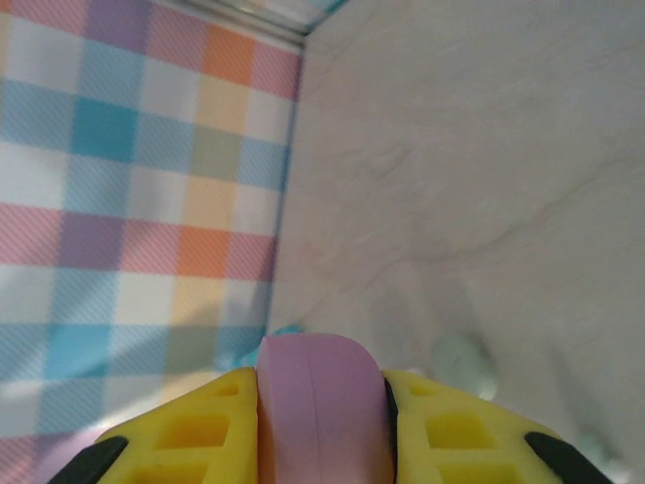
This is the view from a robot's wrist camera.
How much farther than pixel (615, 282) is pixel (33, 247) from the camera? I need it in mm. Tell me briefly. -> The depth gap between pixel (615, 282) and the farther pixel (33, 247) is 347 millimeters.
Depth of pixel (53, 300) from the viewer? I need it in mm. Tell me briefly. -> Pixel (53, 300) lies at roughly 601 millimeters from the camera.
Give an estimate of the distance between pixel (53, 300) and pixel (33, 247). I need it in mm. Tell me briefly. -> The distance separating pixel (53, 300) and pixel (33, 247) is roughly 86 millimeters.
